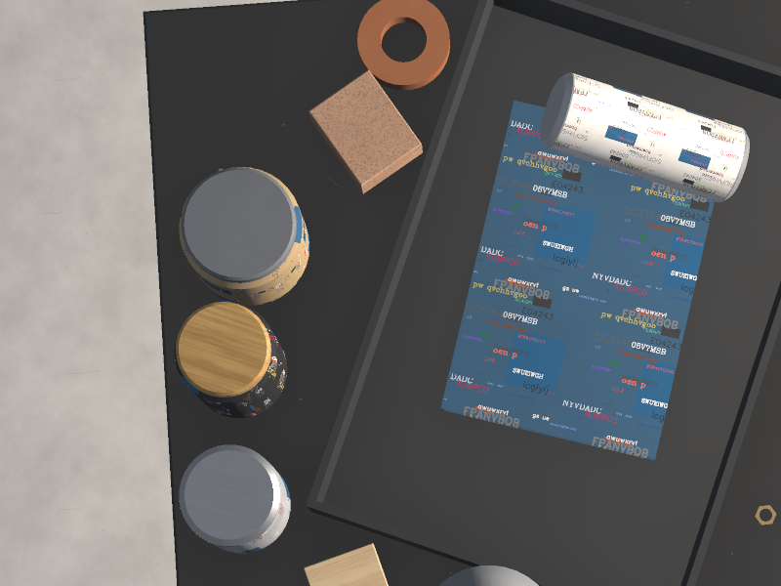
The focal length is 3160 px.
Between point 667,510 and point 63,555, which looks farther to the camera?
point 63,555

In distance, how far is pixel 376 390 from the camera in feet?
7.135

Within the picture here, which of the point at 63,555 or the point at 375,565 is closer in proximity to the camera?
the point at 375,565

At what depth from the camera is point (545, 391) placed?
215.8cm

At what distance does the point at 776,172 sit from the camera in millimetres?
2185

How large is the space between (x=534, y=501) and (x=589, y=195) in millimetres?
213

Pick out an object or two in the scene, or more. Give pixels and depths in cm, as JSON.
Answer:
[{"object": "jar", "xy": [230, 359], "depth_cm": 203.3}, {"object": "can", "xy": [644, 138], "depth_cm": 210.8}]

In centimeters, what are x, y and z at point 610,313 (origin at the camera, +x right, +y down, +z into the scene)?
(15.1, 1.4, 216.3)

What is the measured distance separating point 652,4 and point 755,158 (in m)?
0.130

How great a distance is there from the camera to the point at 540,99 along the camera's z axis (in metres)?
2.196

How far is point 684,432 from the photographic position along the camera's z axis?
216.5 centimetres

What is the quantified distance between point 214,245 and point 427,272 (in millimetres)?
179

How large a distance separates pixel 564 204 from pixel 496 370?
12.4cm

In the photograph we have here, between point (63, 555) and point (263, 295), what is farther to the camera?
point (63, 555)

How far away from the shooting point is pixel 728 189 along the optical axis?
6.979 ft

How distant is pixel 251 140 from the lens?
2.202 m

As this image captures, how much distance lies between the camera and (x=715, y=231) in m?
2.182

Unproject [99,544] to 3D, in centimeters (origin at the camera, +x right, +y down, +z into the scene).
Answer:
(-28.3, 24.4, 307.4)
